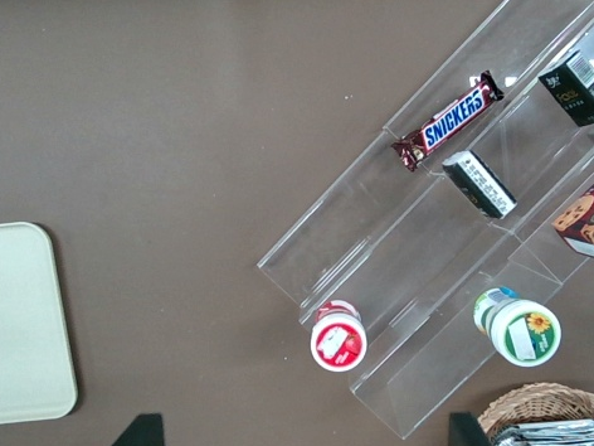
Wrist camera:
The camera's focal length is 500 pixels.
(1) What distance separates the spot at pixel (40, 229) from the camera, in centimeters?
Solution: around 64.6 centimeters
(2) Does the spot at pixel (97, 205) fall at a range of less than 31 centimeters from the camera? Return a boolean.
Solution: false
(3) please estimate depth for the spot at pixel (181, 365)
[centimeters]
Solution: around 64.8 centimeters
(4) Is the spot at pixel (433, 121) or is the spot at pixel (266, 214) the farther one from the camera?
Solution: the spot at pixel (266, 214)
